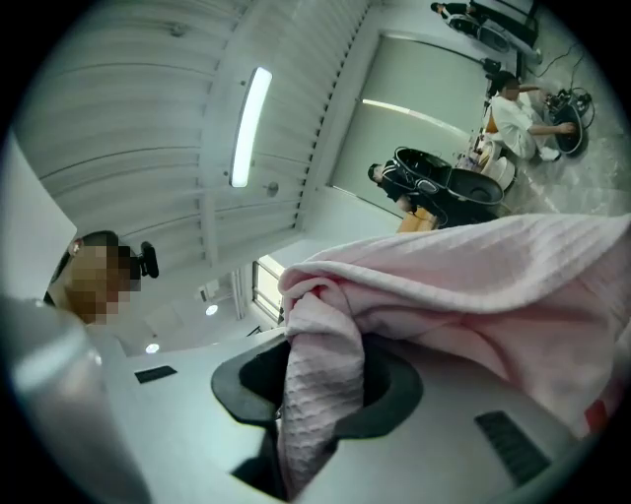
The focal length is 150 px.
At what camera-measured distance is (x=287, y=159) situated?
225.5 centimetres

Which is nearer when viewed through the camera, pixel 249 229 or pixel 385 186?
pixel 385 186

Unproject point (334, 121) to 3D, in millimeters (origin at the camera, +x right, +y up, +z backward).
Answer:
(282, 2547, -2248)

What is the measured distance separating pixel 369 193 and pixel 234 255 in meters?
2.644

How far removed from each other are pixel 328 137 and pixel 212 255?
9.401 feet

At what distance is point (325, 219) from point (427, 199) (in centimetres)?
229.1

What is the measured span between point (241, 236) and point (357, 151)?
270.2cm

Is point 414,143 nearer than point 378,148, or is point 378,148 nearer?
point 414,143

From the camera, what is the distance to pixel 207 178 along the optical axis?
1.277 meters

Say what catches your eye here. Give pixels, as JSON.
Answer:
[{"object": "cloth", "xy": [463, 286]}]

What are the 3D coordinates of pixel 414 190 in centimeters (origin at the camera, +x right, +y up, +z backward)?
(79.5, 55.0, -107.0)

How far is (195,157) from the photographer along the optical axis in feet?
3.757

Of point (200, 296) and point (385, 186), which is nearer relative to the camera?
point (385, 186)

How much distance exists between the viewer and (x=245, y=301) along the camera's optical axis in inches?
283.72

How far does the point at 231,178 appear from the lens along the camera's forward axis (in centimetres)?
132.9

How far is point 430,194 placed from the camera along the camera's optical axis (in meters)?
1.005

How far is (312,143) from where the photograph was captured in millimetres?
2465

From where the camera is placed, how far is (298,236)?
3.415 metres
